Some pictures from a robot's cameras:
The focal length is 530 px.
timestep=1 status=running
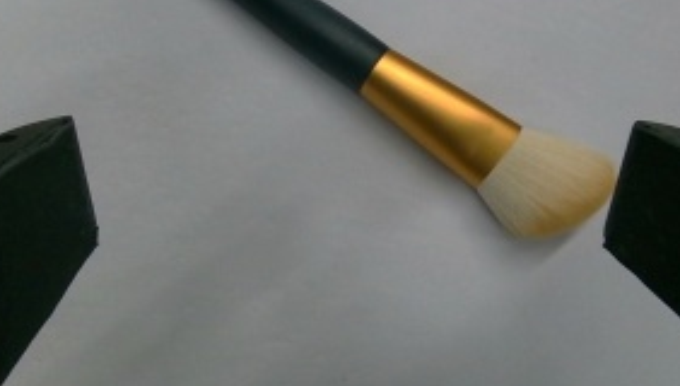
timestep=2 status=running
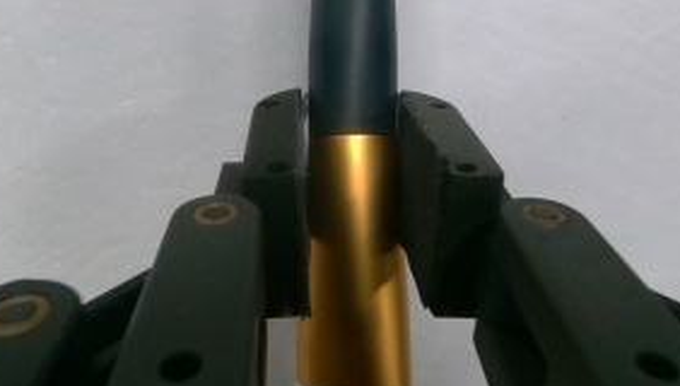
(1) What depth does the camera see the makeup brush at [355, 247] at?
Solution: 10.0cm
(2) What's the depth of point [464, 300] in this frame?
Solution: 9.0cm
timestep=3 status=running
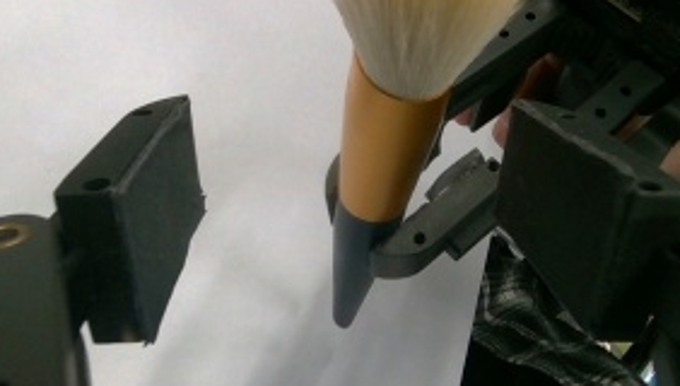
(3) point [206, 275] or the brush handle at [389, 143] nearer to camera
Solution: the brush handle at [389, 143]
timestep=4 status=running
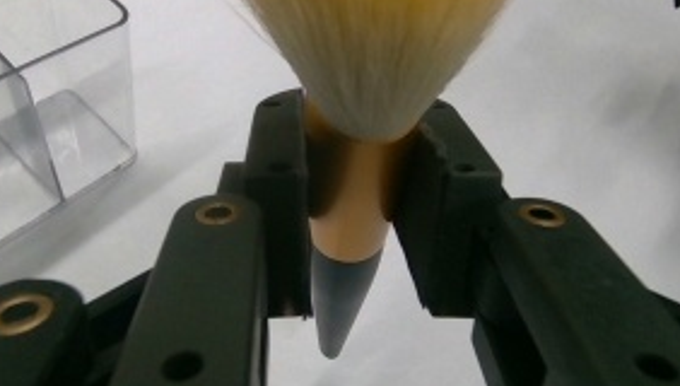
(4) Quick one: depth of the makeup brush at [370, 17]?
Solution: 7.5cm
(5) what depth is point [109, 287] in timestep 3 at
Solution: 8.0cm
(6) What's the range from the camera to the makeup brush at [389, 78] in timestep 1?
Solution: 15.7cm
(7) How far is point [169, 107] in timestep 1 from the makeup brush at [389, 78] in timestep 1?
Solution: 6.8cm
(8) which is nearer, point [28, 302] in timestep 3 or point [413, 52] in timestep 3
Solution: point [28, 302] in timestep 3
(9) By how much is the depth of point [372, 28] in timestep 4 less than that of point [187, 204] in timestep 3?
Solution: 3.0cm
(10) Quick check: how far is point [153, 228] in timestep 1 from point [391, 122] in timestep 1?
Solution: 8.0cm
